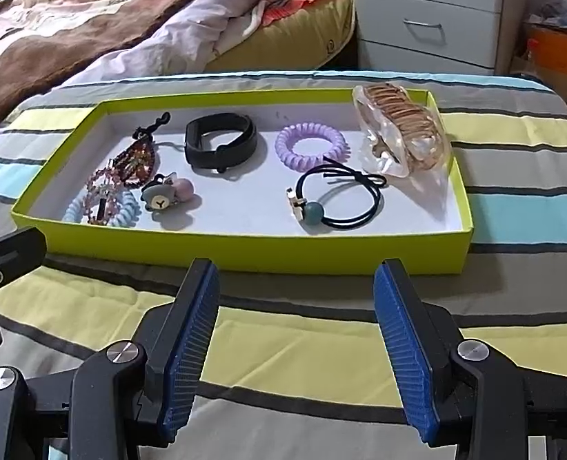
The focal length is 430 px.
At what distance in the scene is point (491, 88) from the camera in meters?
0.35

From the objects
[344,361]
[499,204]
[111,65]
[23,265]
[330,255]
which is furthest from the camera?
[111,65]

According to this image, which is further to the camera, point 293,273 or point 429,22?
point 429,22

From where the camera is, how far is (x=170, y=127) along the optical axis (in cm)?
34.0

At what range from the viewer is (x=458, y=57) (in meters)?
0.89

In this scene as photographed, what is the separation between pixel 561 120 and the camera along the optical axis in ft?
0.99

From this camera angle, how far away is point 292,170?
289mm

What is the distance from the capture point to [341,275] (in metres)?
0.23

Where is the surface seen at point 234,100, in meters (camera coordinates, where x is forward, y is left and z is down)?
(0.322, 0.039, -0.101)

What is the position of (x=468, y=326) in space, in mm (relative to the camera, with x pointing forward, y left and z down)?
(192, -90, 50)

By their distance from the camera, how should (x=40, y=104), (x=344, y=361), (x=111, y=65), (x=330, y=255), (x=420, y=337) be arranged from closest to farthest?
1. (x=420, y=337)
2. (x=344, y=361)
3. (x=330, y=255)
4. (x=40, y=104)
5. (x=111, y=65)

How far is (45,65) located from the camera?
0.63 meters

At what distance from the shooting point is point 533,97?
0.33 meters

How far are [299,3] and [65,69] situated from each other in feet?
1.93

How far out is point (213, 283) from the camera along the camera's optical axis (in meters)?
0.12

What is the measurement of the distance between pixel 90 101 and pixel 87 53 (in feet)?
1.18

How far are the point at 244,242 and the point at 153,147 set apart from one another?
163mm

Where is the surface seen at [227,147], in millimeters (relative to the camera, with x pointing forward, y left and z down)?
(283, 38, -55)

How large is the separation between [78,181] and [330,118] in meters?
0.20

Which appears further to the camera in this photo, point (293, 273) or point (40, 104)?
point (40, 104)

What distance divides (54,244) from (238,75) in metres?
0.26

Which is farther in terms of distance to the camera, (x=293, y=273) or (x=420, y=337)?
(x=293, y=273)

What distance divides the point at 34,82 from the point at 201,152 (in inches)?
19.39
